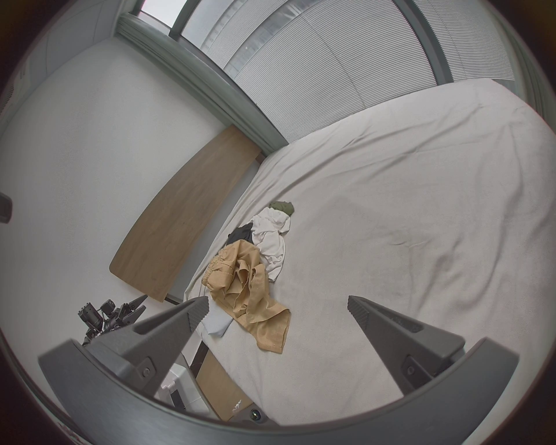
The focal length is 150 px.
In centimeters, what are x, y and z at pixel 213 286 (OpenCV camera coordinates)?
(-20.7, 20.5, 43.9)

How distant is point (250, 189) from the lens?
112.0cm

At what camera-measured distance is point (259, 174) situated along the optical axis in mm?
1168

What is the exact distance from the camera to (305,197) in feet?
1.92

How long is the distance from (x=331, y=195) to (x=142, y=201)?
42.18 inches

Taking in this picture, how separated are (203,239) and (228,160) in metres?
0.67

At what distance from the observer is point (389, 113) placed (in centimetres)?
53.4

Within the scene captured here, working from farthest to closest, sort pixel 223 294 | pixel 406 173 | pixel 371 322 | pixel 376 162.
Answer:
pixel 223 294 > pixel 376 162 > pixel 406 173 > pixel 371 322

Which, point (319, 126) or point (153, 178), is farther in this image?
point (319, 126)

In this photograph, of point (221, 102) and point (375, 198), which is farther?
point (221, 102)

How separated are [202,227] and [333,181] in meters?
0.87

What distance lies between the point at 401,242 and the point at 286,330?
1.065ft

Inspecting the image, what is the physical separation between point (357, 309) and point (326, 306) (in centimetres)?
25.0

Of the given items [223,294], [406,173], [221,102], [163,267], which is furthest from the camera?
[221,102]

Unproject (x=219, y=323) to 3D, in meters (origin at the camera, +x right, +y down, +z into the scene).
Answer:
(-0.199, 0.340, 0.431)

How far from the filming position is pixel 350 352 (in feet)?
0.66

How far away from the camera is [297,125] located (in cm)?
115.7

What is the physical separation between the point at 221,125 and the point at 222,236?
3.591 feet

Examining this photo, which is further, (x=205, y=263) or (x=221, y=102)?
(x=221, y=102)

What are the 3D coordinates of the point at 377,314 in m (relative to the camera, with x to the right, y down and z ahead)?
(0.052, 0.047, 0.061)

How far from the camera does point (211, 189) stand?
104.0 centimetres

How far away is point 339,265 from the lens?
332mm

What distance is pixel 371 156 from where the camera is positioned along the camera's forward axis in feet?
1.50
